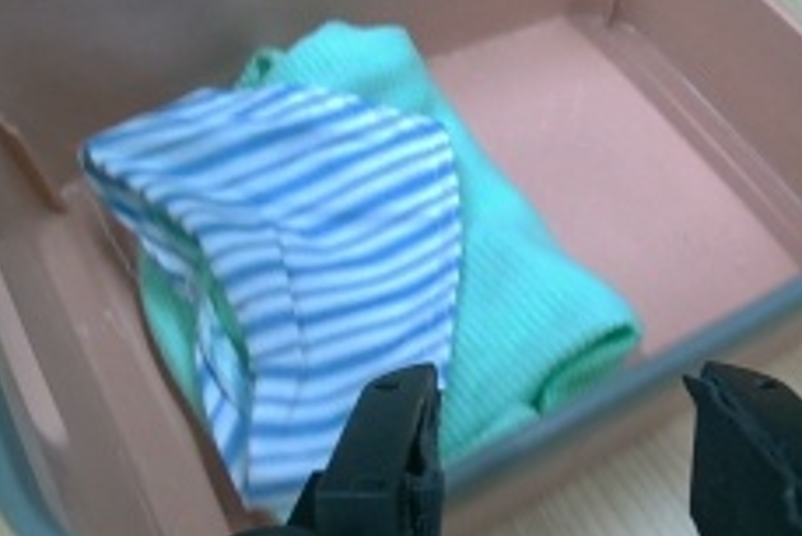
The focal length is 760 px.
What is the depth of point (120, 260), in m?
0.25
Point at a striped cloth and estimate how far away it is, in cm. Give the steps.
Pixel: (278, 187)
Edge pixels: (196, 322), (456, 198)
Size in pixels = sqrt((456 - 196)^2 + (322 - 198)^2) = 288 px
Real size: about 8.3 cm
Depth = focal length * real size / size in pixels = 760 * 8.3 / 288 = 21.9 cm
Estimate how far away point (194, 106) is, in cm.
23.1
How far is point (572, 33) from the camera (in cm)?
32.3
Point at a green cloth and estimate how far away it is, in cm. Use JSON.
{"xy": [548, 331], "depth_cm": 21.3}
